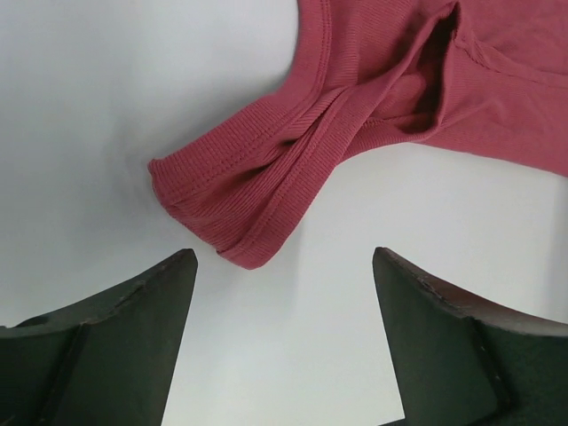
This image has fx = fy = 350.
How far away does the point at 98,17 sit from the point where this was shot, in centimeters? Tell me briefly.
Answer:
Seen from the camera, the point at 98,17 lies at a depth of 14.7 centimeters.
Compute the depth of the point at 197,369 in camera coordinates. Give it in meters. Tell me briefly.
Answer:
The depth of the point at 197,369 is 0.180 meters.
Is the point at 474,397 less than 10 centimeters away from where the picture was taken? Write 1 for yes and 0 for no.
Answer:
1
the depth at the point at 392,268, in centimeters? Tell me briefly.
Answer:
Seen from the camera, the point at 392,268 lies at a depth of 12.4 centimeters.
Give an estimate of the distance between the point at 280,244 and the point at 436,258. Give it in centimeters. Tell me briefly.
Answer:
Straight-line distance, the point at 280,244 to the point at 436,258: 15.2 centimeters.
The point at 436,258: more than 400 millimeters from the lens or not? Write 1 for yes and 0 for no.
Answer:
0
